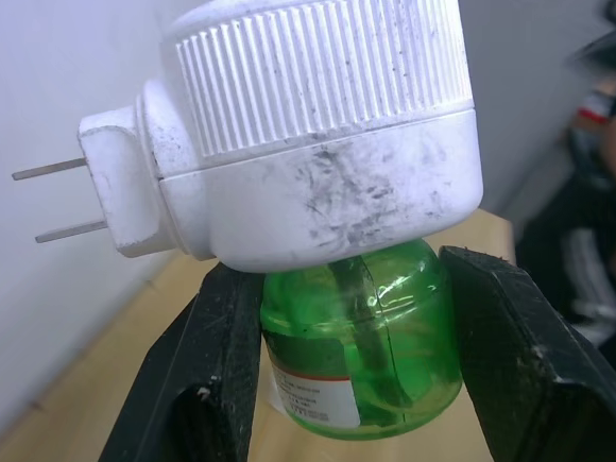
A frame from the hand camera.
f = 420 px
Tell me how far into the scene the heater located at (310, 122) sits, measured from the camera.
Maybe 2.4 in.
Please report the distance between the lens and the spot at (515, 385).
2.5 in, roughly.
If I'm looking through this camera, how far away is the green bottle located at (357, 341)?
Estimated at 3.0 in.
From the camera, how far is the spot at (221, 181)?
Estimated at 2.5 in.
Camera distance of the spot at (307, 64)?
I'd estimate 2.4 in.
